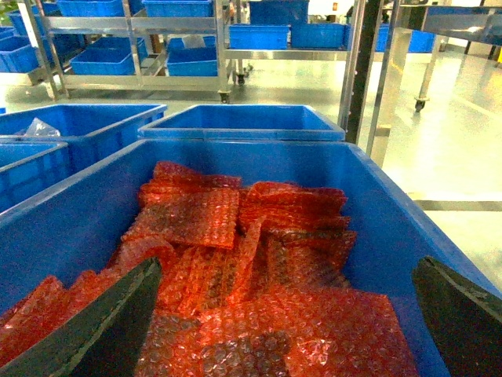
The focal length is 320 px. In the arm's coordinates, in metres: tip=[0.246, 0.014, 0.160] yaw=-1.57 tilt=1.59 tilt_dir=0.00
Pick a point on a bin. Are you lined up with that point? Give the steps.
Bin: pixel (392, 213)
Spot straight below the gripper: below the image
Error right in the image ≈ 0.116 m
Error up in the image ≈ 0.176 m
Image right, in the arm's axes = (cos(yaw), sin(yaw)) = (cos(-1.57), sin(-1.57)) = (0.001, -1.000)
Image up, in the arm's axes = (-sin(yaw), cos(yaw)) = (1.000, 0.001)
Move = error right × image right + error up × image up = 0.116 × (0.001, -1.000) + 0.176 × (1.000, 0.001) = (0.176, -0.116) m
Goal = tip + move = (0.246, 0.014) + (0.176, -0.116) = (0.422, -0.102) m
Length of the move = √(0.176² + (-0.116)²) = 0.211 m
Lined up (within 0.02 m)? 0.211 ≥ 0.02, so no
